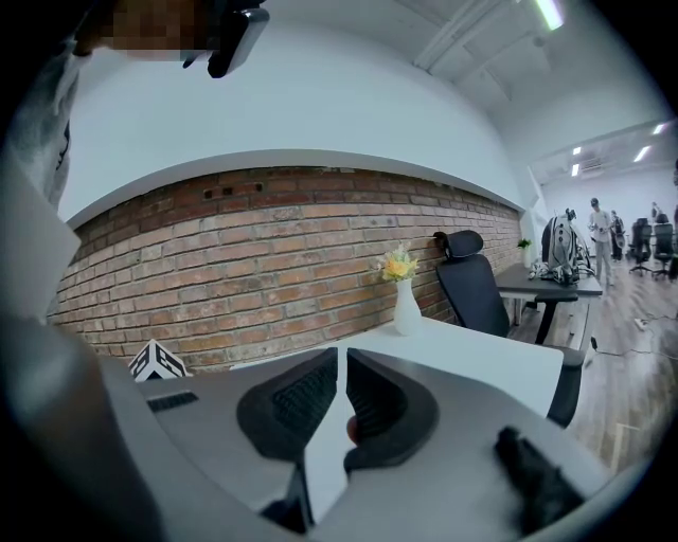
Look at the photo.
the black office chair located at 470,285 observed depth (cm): 66.3
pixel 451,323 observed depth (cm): 85.6
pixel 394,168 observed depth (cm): 63.8
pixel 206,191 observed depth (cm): 45.8
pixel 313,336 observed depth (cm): 58.0
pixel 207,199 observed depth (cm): 46.1
